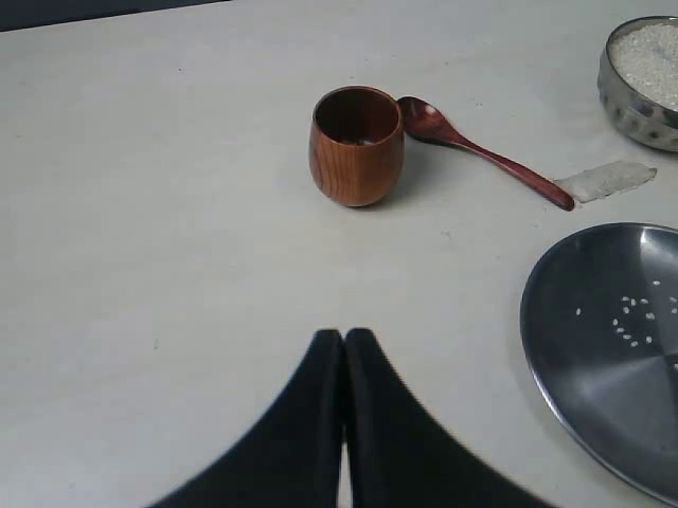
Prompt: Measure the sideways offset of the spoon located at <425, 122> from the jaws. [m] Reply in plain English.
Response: The left-right offset of the spoon located at <425, 122> with respect to the end effector is 0.078 m to the right.

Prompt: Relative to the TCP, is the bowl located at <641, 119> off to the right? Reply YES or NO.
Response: YES

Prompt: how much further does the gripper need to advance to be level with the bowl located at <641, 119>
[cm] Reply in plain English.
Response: Moving straight along its axis, the tool tip reaches the level of the bowl located at <641, 119> after 35.0 cm.

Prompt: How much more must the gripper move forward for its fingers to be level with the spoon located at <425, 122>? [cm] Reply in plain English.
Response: The axial distance from the jaws to the spoon located at <425, 122> is 37.8 cm.

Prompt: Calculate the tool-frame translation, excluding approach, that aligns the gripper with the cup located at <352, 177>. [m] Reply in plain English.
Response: Aligning the claw with the cup located at <352, 177> in the gripper frame takes 0.009 m to the right and 0.026 m down.

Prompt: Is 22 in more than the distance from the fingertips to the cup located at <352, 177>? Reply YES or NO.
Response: YES

